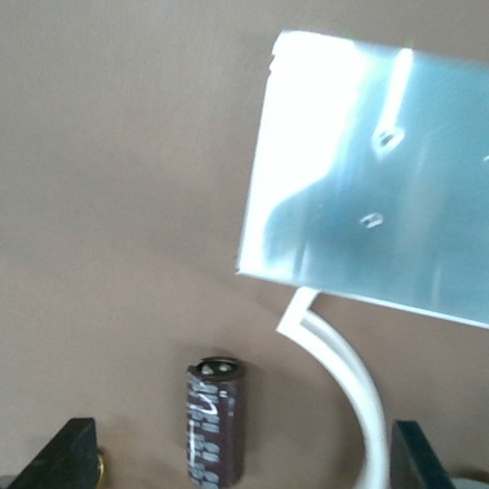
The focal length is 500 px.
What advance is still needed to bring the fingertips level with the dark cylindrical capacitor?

~8.3 cm

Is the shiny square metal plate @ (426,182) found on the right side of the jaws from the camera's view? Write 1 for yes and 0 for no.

1

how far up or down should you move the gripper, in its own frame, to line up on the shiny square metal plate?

up by 8.9 cm

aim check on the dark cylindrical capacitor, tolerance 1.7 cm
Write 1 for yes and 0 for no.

0

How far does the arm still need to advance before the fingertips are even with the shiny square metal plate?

~4.4 cm

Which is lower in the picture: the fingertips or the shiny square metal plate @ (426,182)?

the fingertips

